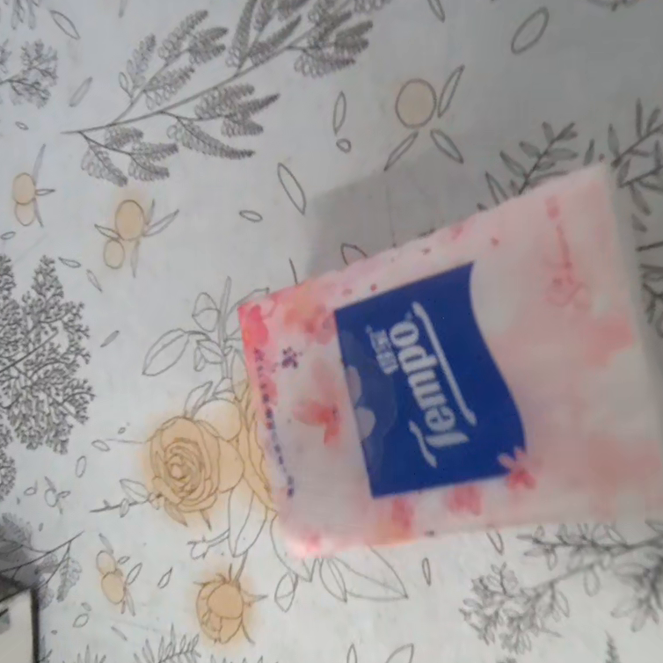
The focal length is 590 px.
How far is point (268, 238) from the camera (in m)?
0.14
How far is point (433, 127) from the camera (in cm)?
12.4
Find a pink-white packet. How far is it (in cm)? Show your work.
Position in the image: (458, 383)
Edges: (259, 424), (646, 335)
Size in the image = sqrt((646 - 259)^2 + (424 - 335)^2) = 397 px
True size ≈ 7.1 cm
Depth = focal length * true size / size in the image = 590 * 7.1 / 397 = 10.6 cm
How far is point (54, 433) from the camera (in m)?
0.19
